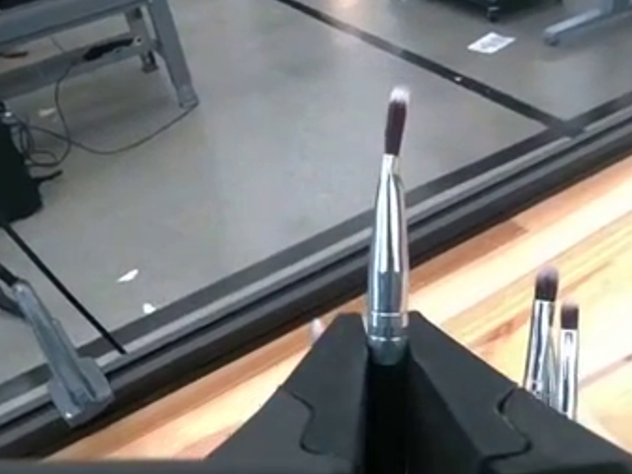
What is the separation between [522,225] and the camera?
0.361 meters

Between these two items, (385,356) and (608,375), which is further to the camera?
(608,375)

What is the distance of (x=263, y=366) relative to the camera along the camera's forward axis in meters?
0.306

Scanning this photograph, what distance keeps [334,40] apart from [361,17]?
0.296 meters

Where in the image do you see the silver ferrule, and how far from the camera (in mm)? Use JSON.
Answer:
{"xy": [381, 332], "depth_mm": 94}

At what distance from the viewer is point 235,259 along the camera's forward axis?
1.806 meters

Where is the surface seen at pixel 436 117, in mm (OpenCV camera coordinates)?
(455, -454, 2296)

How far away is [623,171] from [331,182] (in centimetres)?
168.4

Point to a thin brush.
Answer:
(381,253)

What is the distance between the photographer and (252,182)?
2.132 m

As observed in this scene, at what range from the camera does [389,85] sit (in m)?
2.553

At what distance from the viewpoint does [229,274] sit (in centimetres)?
176.2

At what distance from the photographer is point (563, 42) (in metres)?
2.631

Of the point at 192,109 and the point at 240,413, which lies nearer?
the point at 240,413

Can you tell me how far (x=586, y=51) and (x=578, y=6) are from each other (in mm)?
515

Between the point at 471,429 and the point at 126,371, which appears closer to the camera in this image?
the point at 471,429

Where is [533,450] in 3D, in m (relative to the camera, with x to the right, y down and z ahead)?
(0.022, 0.021, 0.060)

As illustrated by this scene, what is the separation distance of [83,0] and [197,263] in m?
1.280

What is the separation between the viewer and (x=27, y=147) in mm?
2541
